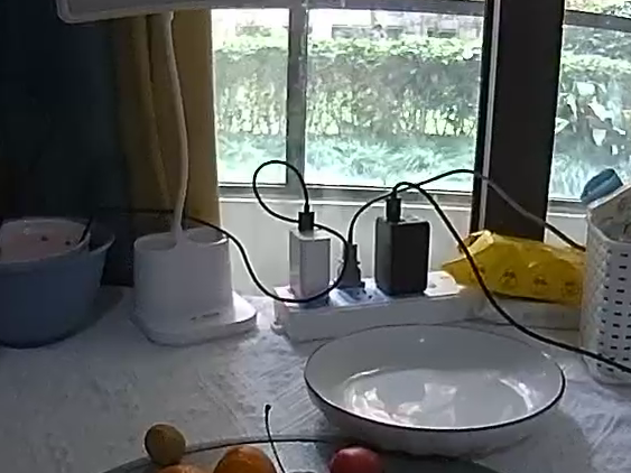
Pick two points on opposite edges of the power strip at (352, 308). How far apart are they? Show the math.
Real size ≈ 19.0 cm
Edge pixels: (272, 320), (477, 291)
Size in pixels = √((477 − 272)² + (320 − 291)²) = 207 px
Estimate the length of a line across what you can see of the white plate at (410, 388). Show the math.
Real size ≈ 17.3 cm
Edge pixels: (308, 389), (563, 389)
Size in pixels = 563 − 308 = 255 px
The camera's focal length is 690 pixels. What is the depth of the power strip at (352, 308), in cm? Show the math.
Distance = focal length × real size ÷ size in pixels = 690 × 19.0 ÷ 207 = 63.3 cm
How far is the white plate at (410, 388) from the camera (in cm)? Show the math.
Distance = focal length × real size ÷ size in pixels = 690 × 17.3 ÷ 255 = 46.8 cm
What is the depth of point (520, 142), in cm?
67.4
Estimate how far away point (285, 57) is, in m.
2.01
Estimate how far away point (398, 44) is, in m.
2.02
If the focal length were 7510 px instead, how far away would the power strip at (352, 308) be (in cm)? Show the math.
Distance = focal length × real size ÷ size in pixels = 7510 × 19.0 ÷ 207 = 689.3 cm
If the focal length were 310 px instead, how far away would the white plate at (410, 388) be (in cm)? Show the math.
Distance = focal length × real size ÷ size in pixels = 310 × 17.3 ÷ 255 = 21.0 cm
